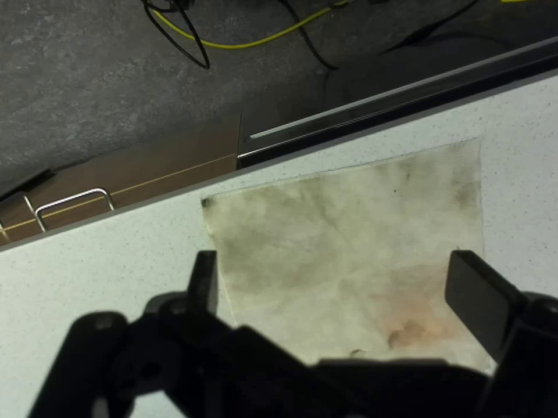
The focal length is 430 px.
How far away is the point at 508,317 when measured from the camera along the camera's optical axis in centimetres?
12.8

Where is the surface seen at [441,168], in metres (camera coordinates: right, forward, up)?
(0.166, 0.452, 0.042)

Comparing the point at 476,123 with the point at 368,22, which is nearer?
the point at 476,123

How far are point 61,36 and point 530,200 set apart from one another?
4.212ft

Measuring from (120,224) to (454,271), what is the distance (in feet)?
1.26

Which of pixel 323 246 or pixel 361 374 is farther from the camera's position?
pixel 323 246

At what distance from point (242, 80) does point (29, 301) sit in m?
0.96

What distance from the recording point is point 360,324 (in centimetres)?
50.7

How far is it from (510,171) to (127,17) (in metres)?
1.14

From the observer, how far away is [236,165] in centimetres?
52.4

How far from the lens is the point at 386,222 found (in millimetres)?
467

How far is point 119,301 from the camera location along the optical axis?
0.49 meters

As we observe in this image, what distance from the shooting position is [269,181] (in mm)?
451

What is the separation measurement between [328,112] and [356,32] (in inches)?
31.46

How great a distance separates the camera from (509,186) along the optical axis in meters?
0.46

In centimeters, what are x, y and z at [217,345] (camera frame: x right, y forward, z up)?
(-1.3, 9.2, -3.0)

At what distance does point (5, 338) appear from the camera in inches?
19.60

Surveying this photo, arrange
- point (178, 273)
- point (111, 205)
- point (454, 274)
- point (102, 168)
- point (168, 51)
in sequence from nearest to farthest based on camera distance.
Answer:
point (454, 274)
point (178, 273)
point (111, 205)
point (102, 168)
point (168, 51)

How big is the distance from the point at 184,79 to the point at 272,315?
3.217 ft

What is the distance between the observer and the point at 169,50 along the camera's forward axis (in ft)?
4.11

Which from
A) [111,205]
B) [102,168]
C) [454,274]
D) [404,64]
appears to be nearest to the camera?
[454,274]

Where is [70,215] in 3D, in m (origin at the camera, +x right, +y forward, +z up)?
(-0.291, 0.577, -0.009)

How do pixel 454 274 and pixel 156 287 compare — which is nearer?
pixel 454 274
